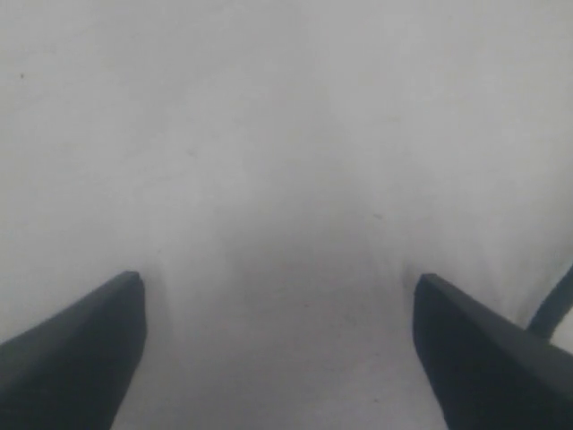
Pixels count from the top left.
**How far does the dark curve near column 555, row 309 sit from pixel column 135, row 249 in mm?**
approx. 130 mm

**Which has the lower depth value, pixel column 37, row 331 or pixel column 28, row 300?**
pixel column 37, row 331

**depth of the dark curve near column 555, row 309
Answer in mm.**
approx. 133 mm

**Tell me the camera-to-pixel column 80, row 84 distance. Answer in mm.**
approx. 150 mm

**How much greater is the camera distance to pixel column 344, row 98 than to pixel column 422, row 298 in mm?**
approx. 31 mm

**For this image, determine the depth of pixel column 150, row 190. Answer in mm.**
approx. 145 mm

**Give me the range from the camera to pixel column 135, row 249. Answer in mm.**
approx. 142 mm

